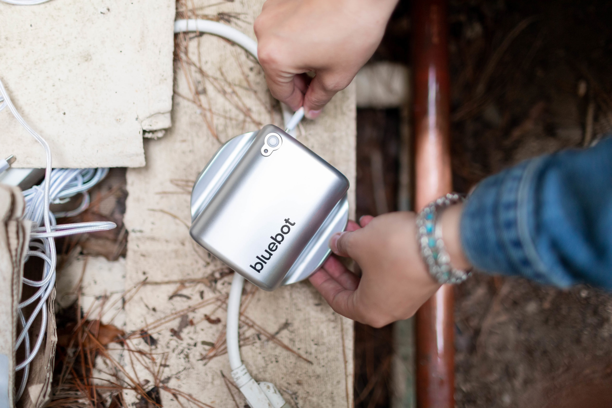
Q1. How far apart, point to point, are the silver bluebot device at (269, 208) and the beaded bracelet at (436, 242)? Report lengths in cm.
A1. 14.2

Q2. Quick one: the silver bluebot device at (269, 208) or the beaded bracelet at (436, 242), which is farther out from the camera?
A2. silver bluebot device

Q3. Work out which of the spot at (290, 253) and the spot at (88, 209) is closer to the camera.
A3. spot at (290, 253)

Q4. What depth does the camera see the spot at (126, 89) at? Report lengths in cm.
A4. 40.1

